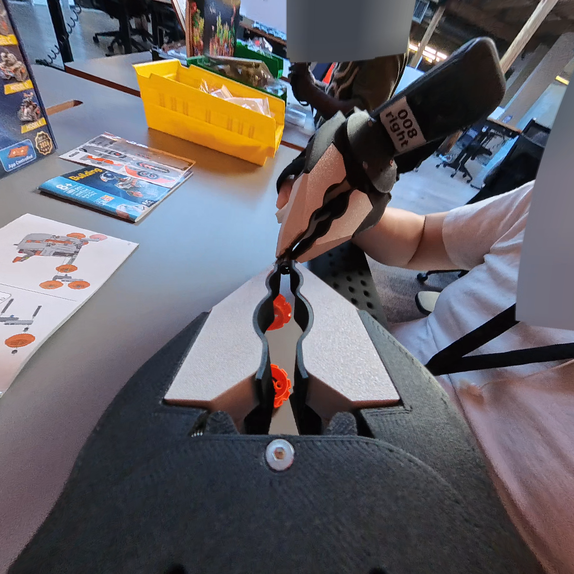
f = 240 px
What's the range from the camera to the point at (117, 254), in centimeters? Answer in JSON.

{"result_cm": 28.2}

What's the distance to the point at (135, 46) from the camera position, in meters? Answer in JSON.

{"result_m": 3.644}

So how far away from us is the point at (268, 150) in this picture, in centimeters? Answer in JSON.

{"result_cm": 54.1}

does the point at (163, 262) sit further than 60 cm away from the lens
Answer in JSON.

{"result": false}

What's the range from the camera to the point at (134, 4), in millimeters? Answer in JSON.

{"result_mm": 3192}

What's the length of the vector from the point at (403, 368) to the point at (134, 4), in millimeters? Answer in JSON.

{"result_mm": 5310}

